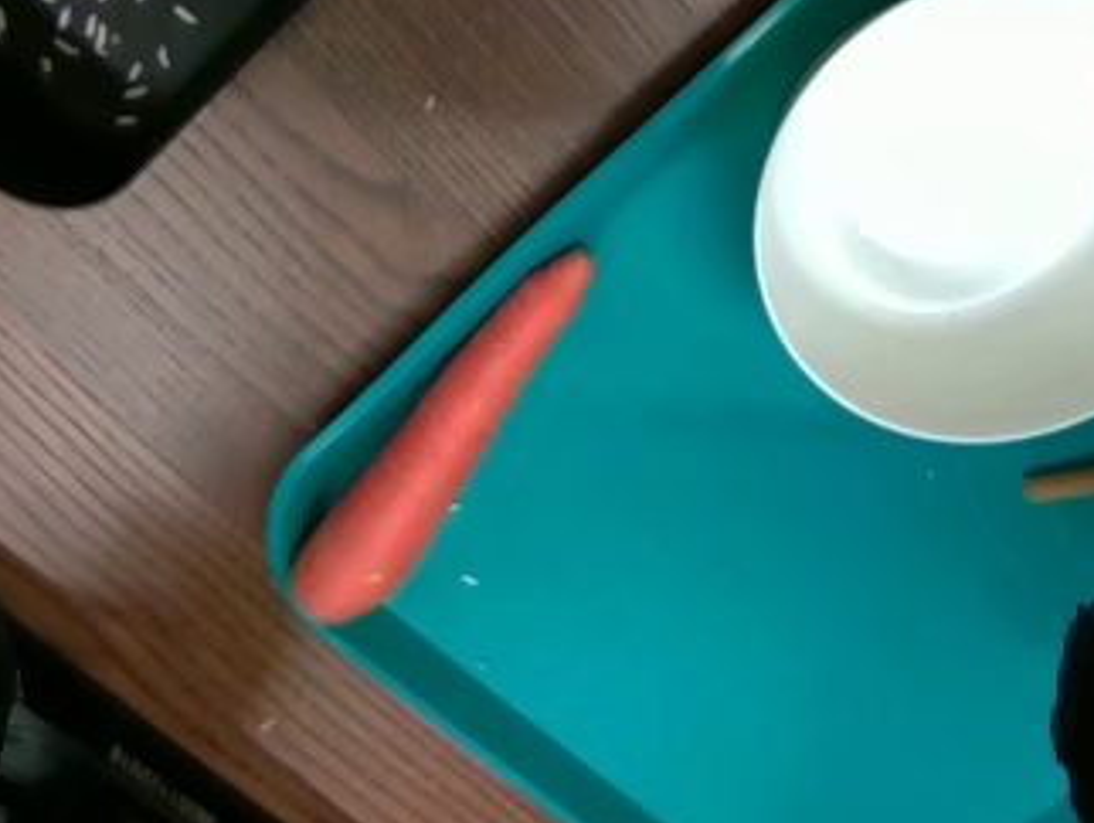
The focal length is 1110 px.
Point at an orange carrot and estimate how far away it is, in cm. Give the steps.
Location: (365, 552)
Edges: (312, 615), (592, 264)
Apparent size = sqrt((592 - 312)^2 + (615 - 264)^2) = 449 px
Real size ≈ 13.2 cm
Distance from the camera = focal length * real size / apparent size = 1110 * 13.2 / 449 = 32.6 cm
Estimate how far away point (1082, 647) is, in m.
0.09
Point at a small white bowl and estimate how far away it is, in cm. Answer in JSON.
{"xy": [1003, 219], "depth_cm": 30.3}
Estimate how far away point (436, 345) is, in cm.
30.8
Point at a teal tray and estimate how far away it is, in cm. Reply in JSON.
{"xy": [725, 620], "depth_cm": 35.9}
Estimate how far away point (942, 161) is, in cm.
29.8
